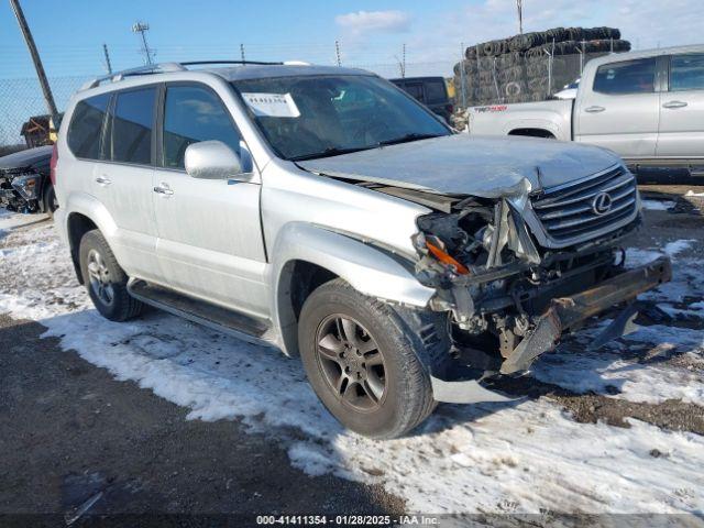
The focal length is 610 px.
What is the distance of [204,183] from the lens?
3895 millimetres

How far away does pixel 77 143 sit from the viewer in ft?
17.8

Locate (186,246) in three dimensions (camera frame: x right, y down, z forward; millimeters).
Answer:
(-1130, -116, 4191)

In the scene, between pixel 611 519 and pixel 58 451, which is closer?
pixel 611 519

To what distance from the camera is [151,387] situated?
4.11 m

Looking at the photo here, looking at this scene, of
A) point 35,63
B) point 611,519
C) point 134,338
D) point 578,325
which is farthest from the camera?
point 35,63

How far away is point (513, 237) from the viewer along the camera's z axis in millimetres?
2762

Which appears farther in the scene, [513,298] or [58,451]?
[58,451]

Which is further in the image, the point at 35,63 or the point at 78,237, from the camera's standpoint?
the point at 35,63

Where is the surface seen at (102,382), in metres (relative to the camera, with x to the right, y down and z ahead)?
(-1.75, 0.83, 4.30)

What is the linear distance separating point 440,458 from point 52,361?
10.8 feet

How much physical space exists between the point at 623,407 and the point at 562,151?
146cm

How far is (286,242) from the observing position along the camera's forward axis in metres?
3.29

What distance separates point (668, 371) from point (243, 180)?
2720 mm

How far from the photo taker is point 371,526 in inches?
103

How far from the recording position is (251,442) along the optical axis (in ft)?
10.9

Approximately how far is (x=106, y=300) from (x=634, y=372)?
14.0 ft

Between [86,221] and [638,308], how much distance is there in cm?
465

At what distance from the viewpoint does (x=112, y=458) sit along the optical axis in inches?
132

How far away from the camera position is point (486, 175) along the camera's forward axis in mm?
2986

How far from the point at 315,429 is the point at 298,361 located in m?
0.94

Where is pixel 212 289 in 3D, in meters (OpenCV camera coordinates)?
(-0.93, 0.17, 4.11)

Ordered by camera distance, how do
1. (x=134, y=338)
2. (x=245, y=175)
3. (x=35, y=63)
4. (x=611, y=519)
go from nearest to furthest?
(x=611, y=519)
(x=245, y=175)
(x=134, y=338)
(x=35, y=63)
